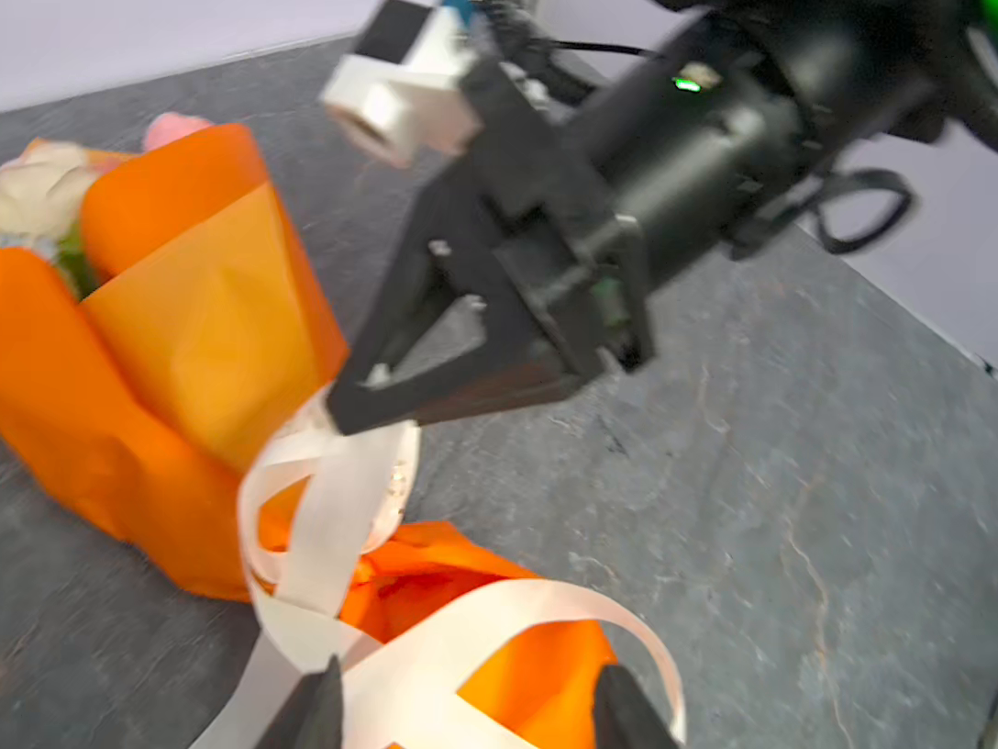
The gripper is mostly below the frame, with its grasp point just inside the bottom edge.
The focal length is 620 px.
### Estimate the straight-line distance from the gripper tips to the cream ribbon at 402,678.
approximately 141 millimetres

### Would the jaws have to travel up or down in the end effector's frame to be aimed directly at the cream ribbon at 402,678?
down

